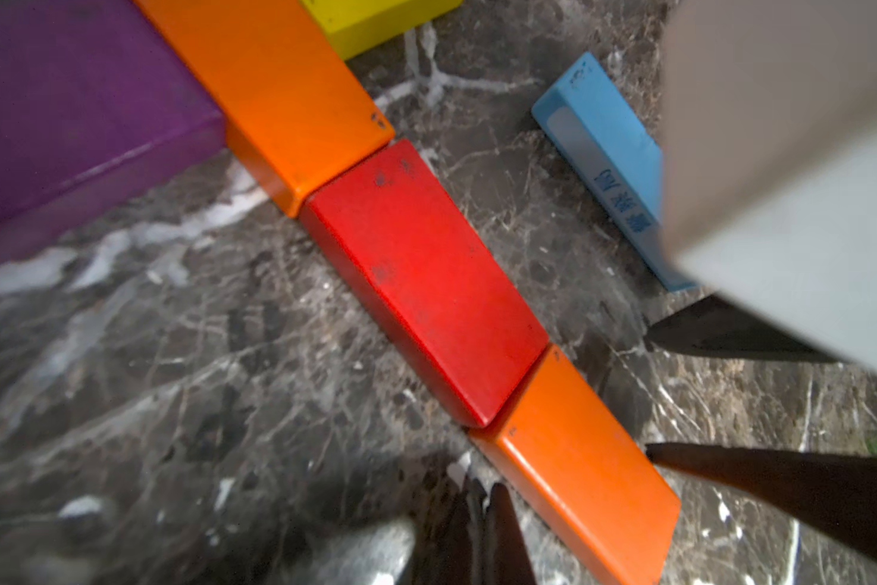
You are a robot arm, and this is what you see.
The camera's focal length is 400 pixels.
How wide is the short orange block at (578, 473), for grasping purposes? 3.2 centimeters, roughly.
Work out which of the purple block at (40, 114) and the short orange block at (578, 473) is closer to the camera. I'd say the purple block.
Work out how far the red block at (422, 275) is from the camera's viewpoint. 9.1 centimeters or so.
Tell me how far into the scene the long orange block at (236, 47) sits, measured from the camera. I'd say 8.1 centimeters.
